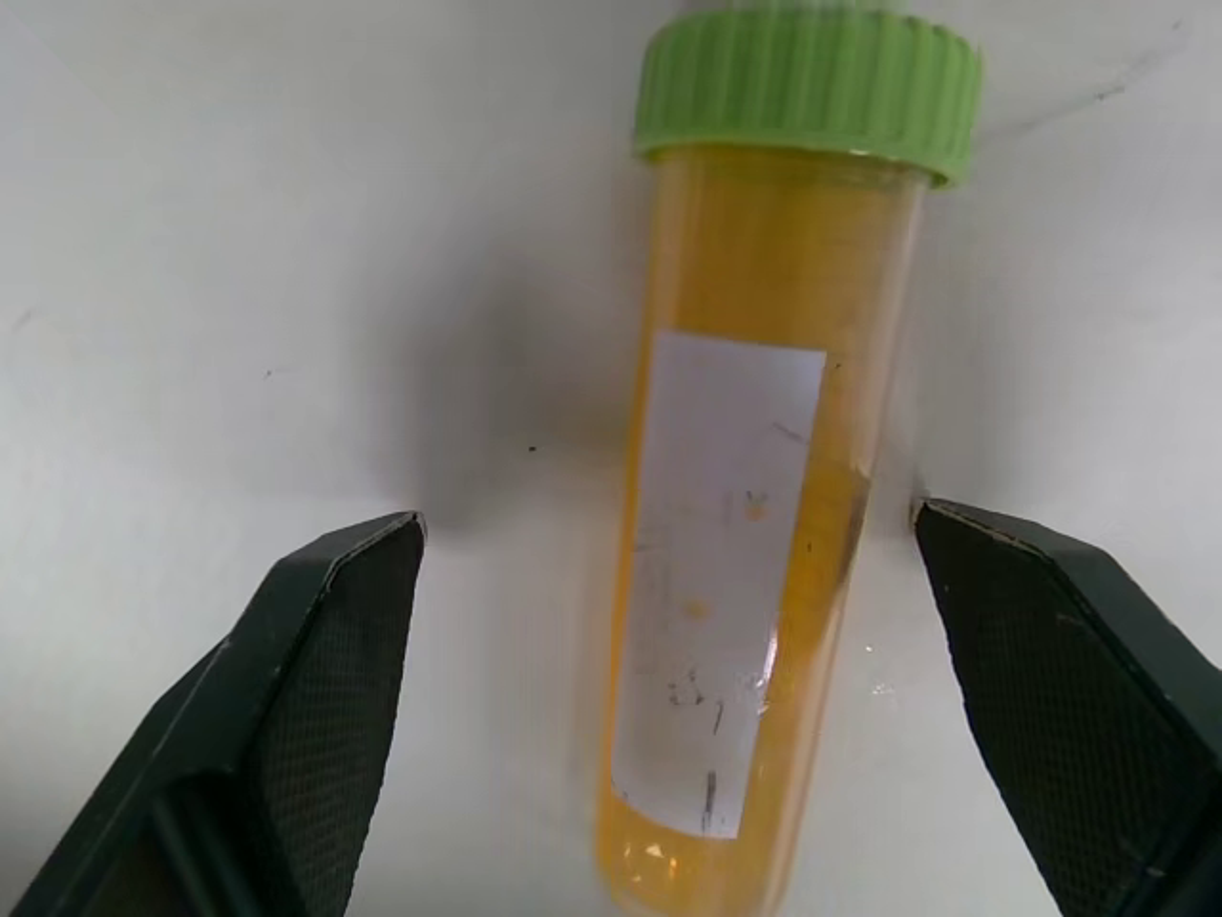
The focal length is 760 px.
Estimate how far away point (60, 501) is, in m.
0.12
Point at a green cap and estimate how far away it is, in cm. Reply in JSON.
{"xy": [829, 81], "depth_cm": 6.8}
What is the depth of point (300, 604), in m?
0.07
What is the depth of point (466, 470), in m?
0.10
